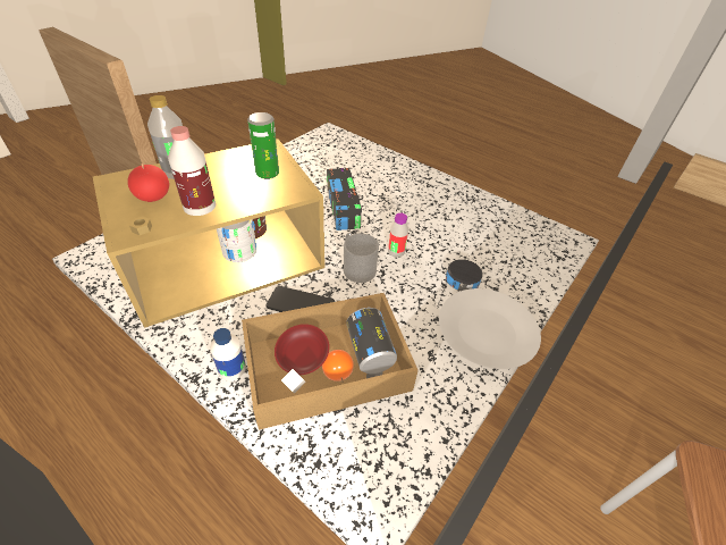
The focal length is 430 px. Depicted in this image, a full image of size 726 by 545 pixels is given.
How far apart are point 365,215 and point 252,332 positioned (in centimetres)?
51.6

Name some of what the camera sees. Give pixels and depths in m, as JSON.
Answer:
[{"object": "bottle", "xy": [398, 235], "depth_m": 1.074}, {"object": "can", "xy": [263, 144], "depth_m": 0.903}]

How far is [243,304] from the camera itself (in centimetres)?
98.7

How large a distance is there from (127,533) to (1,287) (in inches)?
51.31

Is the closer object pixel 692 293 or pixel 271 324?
pixel 271 324

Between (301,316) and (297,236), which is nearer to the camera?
(301,316)

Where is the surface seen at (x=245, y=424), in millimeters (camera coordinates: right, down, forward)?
(-214, 276, 789)

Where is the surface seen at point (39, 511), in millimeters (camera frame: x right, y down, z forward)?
(-738, 544, 985)

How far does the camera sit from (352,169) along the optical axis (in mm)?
1413

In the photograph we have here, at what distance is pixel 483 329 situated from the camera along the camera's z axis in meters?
0.964

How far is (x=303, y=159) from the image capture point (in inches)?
56.84

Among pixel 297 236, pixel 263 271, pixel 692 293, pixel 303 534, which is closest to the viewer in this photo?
pixel 263 271

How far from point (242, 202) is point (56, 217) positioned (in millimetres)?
1917

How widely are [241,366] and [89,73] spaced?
5.038 feet

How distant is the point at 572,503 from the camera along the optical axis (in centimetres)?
138.1

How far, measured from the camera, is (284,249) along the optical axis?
1111 mm

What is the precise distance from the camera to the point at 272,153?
0.928 metres

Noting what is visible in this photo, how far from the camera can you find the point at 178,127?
775mm
